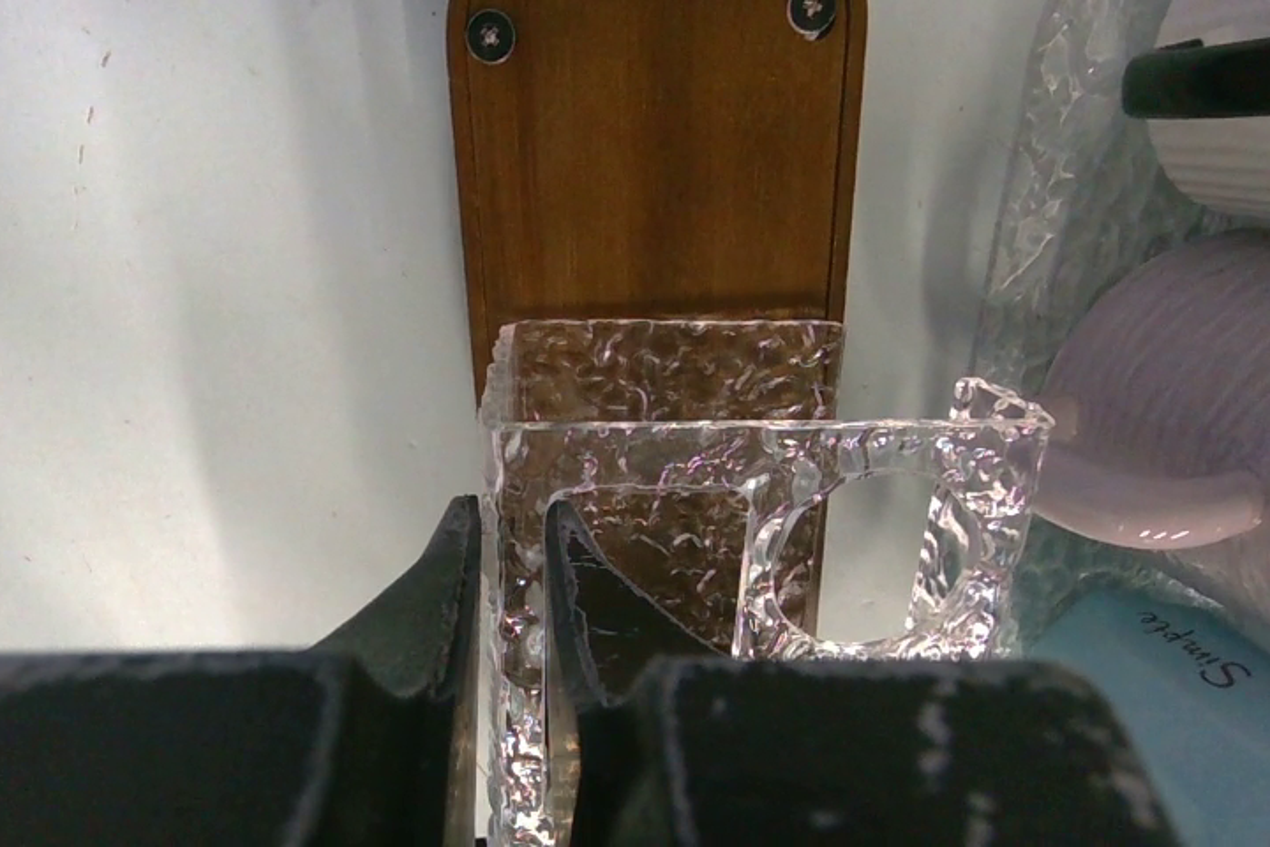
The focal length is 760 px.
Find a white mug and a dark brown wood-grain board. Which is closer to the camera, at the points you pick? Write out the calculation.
White mug: at (1198, 87), depth ~ 15.0 cm
Dark brown wood-grain board: at (658, 127), depth ~ 18.7 cm
Depths: 15.0 < 18.7
Answer: white mug
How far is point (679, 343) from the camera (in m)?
0.20
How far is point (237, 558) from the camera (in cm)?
25.7
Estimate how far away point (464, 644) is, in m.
0.08
